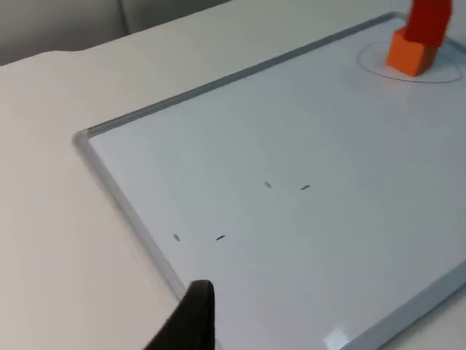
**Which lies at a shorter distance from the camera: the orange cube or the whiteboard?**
The whiteboard.

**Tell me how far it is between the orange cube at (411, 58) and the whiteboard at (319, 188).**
~268 mm.

